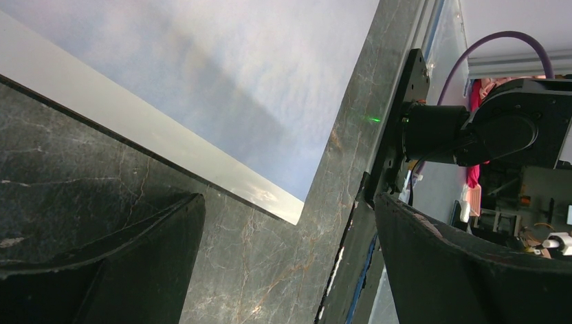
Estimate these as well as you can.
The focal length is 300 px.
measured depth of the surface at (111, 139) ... 4.7 inches
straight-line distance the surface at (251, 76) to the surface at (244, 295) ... 5.3 inches
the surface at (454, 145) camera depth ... 11.1 inches
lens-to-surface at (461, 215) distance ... 26.4 inches
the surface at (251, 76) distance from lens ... 6.5 inches
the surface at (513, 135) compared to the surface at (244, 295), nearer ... the surface at (244, 295)
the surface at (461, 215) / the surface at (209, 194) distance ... 27.1 inches
